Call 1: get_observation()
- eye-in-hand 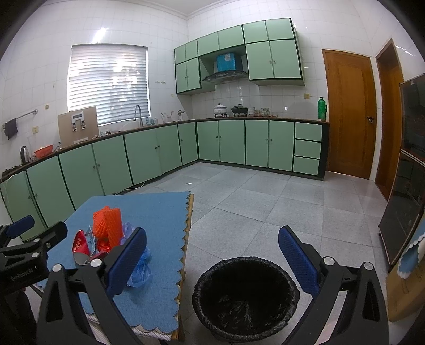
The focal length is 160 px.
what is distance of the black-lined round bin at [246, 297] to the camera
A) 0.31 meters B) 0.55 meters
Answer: B
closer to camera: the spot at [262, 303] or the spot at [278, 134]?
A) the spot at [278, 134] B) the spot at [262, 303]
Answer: B
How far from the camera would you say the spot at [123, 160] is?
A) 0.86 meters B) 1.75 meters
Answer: B
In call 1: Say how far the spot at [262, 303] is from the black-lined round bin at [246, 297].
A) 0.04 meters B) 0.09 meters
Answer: B
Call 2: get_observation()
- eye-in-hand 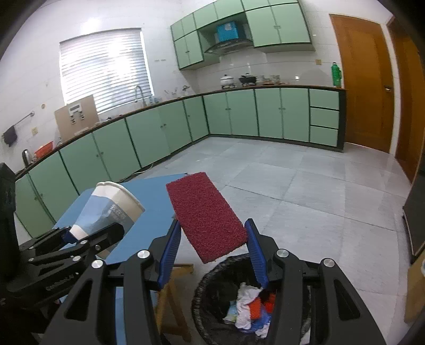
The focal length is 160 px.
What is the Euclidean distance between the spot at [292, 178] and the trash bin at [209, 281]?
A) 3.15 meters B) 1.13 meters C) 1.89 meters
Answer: B
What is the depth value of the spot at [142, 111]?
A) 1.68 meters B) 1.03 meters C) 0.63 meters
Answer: A
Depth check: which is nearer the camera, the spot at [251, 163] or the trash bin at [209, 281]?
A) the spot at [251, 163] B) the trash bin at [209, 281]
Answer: B
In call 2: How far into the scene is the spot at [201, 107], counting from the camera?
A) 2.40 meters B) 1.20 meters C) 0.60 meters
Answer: A
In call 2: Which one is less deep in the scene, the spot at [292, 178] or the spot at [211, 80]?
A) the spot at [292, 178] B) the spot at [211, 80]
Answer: A
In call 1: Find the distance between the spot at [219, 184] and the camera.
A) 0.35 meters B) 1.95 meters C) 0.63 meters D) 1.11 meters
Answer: B
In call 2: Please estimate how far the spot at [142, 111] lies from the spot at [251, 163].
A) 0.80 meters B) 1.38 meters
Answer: B
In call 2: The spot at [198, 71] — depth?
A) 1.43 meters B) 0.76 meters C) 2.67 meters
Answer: C
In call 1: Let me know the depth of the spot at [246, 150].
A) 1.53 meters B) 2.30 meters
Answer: B
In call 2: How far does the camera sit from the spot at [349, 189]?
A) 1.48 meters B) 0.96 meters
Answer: B
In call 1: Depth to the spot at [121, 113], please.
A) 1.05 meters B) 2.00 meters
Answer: B
